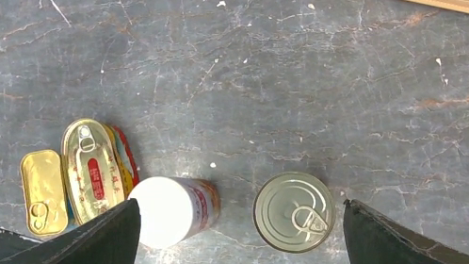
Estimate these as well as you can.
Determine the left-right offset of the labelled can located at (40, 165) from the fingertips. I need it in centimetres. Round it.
left 24
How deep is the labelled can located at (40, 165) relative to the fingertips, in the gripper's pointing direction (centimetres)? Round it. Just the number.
20
